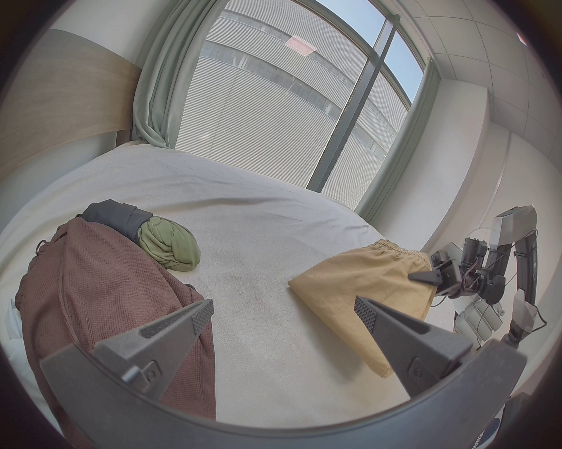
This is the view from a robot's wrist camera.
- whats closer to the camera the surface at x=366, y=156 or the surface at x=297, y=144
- the surface at x=297, y=144
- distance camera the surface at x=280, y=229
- 50.4cm
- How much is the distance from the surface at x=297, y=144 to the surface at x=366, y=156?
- 83.5cm
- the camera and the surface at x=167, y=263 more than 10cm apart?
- yep
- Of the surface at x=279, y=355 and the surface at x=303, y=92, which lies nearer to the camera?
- the surface at x=279, y=355
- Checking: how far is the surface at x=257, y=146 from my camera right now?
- 114.2cm
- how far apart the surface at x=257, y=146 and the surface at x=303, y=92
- 60.9cm
